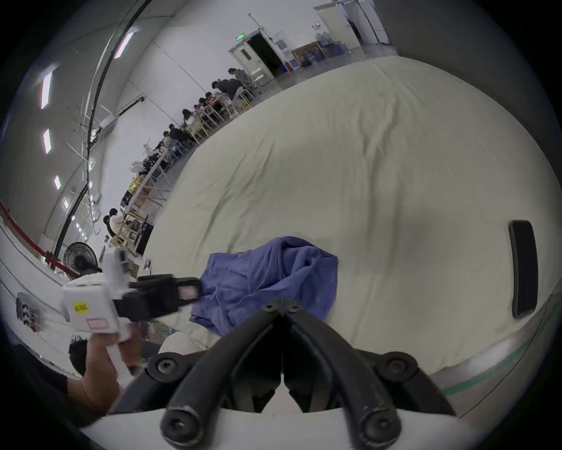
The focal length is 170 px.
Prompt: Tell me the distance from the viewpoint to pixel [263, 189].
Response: 43.1 cm, roughly.

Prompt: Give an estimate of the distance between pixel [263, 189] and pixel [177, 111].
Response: Estimated: 875.4 cm.

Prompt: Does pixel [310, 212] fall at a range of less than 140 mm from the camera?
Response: no

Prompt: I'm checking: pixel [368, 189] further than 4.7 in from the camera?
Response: yes

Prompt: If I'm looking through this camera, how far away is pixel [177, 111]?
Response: About 557.7 cm from the camera.

